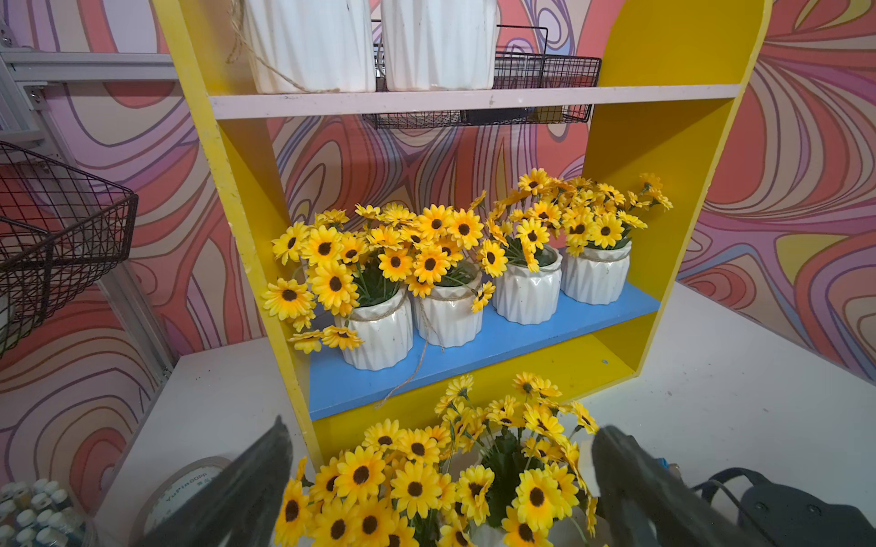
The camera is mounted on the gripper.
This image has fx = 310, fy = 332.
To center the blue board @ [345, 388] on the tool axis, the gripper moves 10.3 cm to the left and 17.1 cm down.
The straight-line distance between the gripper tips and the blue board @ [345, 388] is 26.8 cm.
